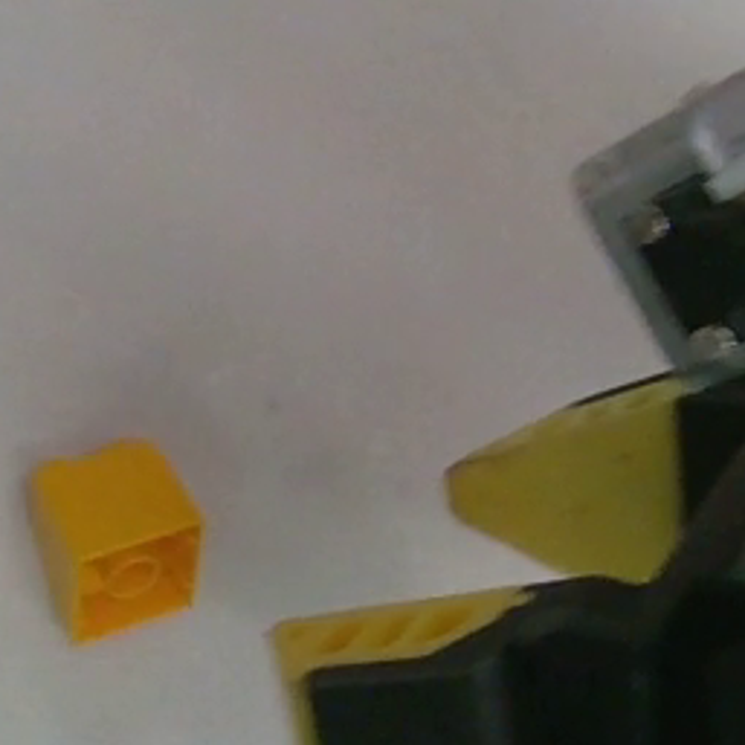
[request] What's the depth of the yellow studded plastic brick near (x=117, y=520) in this frame? (Unit: centimeters) Return JSON.
[reply] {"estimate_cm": 25.8}
[request] What's the minimum gripper opening that fits around the yellow studded plastic brick near (x=117, y=520)? (Unit: centimeters) Return JSON.
[reply] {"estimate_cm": 3.6}
